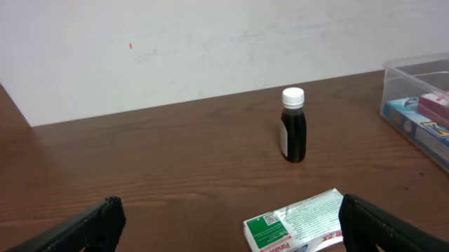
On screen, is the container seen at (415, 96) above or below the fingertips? above
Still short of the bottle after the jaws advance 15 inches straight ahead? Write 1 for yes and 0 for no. 0
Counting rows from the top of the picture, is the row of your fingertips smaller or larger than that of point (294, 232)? smaller
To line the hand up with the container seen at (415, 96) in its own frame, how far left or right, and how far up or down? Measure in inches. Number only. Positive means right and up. [+11.0, -1.3]
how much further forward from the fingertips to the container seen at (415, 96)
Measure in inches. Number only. 9.7
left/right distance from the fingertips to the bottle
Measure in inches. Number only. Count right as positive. +3.9
